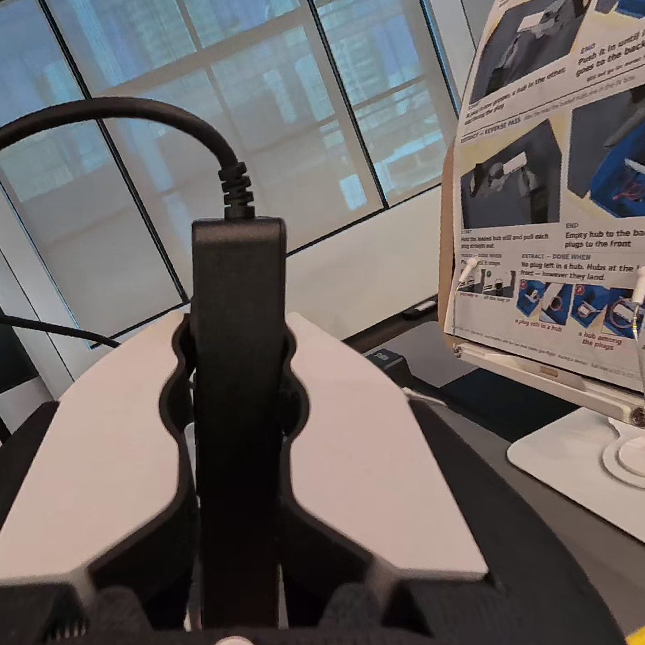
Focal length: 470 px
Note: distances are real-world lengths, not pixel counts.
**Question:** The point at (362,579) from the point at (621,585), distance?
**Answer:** I get 40.4cm.

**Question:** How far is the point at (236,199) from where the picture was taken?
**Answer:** 11.7cm from the camera.

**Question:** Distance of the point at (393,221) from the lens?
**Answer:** I'd estimate 339.7cm.

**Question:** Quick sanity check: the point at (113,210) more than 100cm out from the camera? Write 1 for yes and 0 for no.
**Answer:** 1

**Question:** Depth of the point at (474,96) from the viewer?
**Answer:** Its depth is about 49.1cm.

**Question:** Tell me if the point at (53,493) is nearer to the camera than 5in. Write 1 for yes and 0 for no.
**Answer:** 1

